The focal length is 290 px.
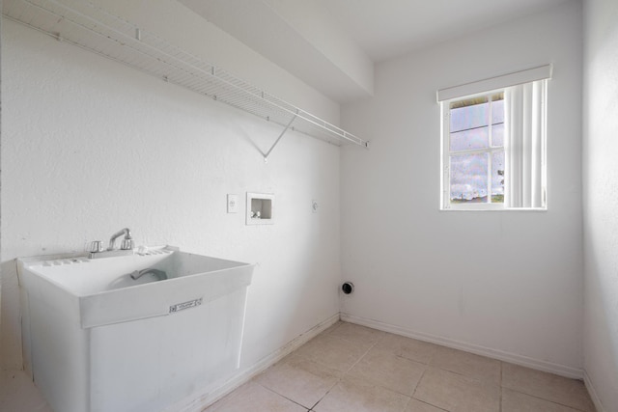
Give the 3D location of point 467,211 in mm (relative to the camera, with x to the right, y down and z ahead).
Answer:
(1242, 45, 2236)

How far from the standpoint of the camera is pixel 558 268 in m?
1.93

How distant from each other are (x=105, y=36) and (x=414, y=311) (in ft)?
8.78

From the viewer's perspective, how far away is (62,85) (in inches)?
44.1

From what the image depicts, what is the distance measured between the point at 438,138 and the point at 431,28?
827mm

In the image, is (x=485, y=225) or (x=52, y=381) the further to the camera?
(x=485, y=225)

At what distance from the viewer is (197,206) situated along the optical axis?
5.27 ft

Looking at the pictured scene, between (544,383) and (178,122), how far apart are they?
2.72m

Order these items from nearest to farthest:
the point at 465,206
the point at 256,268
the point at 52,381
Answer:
1. the point at 52,381
2. the point at 256,268
3. the point at 465,206

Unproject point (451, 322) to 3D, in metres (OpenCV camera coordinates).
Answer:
(1.15, 0.94, 2.31)

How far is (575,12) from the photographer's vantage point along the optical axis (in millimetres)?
1876

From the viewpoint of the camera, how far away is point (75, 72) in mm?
1155

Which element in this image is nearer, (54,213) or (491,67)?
(54,213)

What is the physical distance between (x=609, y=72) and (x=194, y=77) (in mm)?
2037

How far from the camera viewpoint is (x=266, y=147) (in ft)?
6.71

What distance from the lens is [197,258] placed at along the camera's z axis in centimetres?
131

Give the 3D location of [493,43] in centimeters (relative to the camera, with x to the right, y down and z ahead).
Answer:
(139, -122, 214)

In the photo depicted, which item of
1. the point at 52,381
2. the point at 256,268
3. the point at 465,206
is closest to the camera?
the point at 52,381

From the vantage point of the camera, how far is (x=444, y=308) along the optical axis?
92.2 inches

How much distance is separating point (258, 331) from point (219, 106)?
4.89 ft

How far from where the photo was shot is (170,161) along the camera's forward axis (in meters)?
1.48

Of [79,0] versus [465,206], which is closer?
[79,0]

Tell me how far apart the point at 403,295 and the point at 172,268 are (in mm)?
1948
